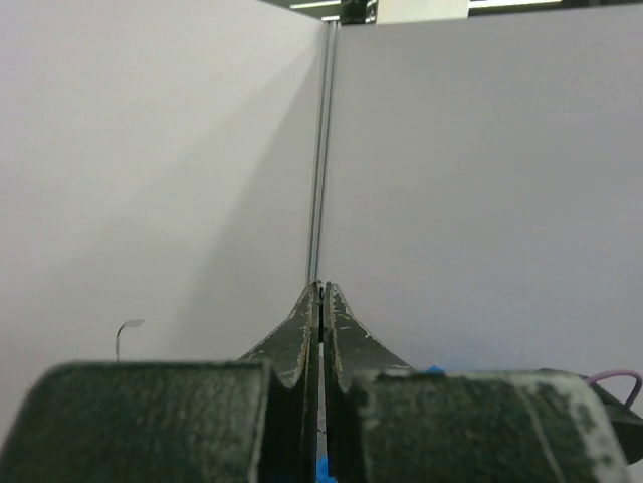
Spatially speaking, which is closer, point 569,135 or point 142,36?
point 142,36

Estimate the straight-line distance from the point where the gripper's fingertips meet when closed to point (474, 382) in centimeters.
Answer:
11.8

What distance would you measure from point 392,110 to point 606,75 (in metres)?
0.435

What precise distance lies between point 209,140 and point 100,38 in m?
0.263

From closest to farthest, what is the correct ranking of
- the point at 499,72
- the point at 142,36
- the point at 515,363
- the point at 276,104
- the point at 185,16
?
the point at 142,36
the point at 185,16
the point at 499,72
the point at 515,363
the point at 276,104

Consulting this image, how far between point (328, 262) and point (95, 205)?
2.144ft

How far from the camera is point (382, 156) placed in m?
1.008

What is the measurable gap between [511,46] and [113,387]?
3.066 ft

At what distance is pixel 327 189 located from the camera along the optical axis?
44.92 inches

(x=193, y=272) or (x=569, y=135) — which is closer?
(x=569, y=135)

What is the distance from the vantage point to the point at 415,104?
0.928 meters

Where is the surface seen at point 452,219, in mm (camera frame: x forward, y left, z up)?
(922, -292, 53)

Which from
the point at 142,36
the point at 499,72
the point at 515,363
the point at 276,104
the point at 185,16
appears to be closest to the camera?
the point at 142,36

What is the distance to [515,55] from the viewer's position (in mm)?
780

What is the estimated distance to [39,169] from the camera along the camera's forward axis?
2.037 feet

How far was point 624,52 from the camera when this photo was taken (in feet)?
2.223

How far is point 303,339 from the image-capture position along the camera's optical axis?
0.093m

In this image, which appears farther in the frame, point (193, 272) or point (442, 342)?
point (442, 342)

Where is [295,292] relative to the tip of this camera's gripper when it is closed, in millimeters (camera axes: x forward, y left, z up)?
(1057, 95, -132)

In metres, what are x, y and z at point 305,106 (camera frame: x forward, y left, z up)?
(1.042, 0.058, 0.361)

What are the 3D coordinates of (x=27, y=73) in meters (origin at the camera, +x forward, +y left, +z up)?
(0.580, 0.446, 0.250)

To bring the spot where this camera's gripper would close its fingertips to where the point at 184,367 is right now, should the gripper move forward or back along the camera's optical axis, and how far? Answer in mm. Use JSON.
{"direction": "back", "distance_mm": 115}

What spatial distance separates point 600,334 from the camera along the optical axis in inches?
30.40

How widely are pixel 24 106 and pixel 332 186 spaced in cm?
71.7

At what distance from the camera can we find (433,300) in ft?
3.251

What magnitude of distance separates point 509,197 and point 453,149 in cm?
16.4

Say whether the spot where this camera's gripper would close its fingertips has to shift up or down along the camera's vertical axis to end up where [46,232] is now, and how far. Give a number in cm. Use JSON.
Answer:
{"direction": "up", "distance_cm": 3.5}
